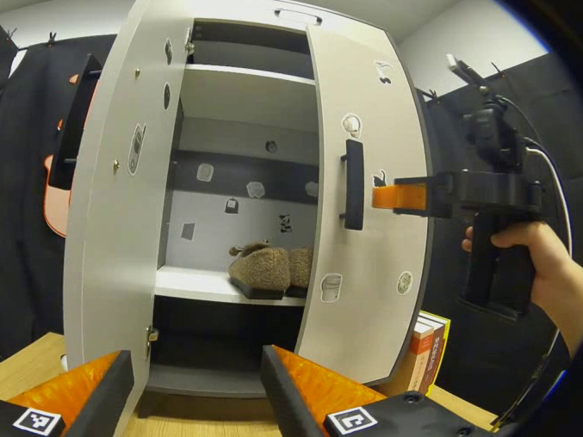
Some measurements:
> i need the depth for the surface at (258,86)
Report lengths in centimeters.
Looks like 49.4 centimeters.
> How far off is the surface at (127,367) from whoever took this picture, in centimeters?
Its depth is about 11.0 centimeters.
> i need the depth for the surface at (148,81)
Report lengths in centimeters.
Estimated at 20.4 centimeters.
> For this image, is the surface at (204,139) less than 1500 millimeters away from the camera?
yes
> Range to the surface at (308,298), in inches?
It's 17.0 inches away.
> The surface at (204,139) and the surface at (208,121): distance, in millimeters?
I'd say 58 millimeters.
